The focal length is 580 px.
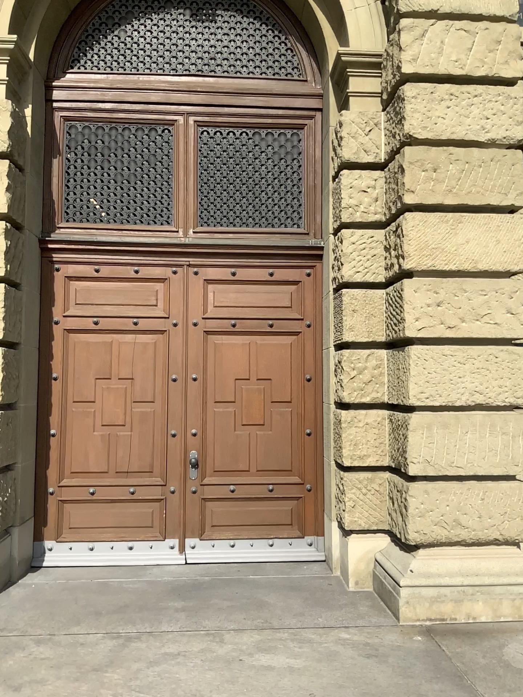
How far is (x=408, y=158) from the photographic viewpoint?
4.50 meters

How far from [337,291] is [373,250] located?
456 millimetres

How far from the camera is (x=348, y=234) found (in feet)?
16.2

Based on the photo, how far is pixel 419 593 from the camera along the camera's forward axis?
158 inches

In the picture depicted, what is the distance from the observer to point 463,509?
425 cm

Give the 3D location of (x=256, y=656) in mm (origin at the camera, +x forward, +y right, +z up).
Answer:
(3463, -26, -1882)

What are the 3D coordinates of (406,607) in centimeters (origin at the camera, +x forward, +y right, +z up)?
(400, 100, -184)

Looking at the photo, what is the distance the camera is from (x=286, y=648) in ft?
11.8

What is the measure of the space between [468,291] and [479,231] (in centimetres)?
47

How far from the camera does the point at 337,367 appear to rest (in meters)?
4.89

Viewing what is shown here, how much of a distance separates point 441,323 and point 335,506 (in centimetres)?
181

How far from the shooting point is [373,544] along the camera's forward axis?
15.0 feet

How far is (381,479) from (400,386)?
0.76m

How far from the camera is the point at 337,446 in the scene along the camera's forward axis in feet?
16.1

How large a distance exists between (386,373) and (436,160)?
66.2 inches

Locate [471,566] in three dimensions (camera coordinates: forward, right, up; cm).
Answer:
(411, 149, -160)

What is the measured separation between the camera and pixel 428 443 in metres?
4.32
